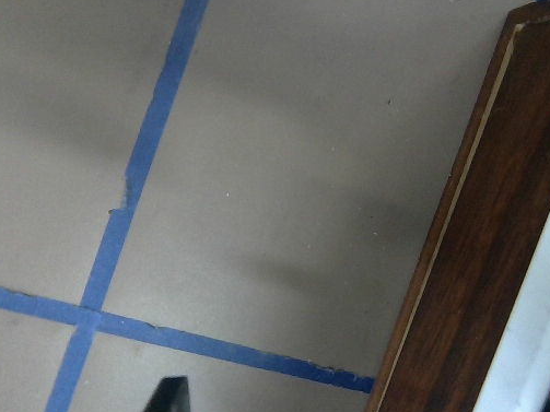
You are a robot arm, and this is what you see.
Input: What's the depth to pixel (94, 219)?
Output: 0.241 m
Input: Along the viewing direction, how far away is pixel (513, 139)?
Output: 0.239 m
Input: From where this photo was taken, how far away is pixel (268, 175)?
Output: 0.256 m
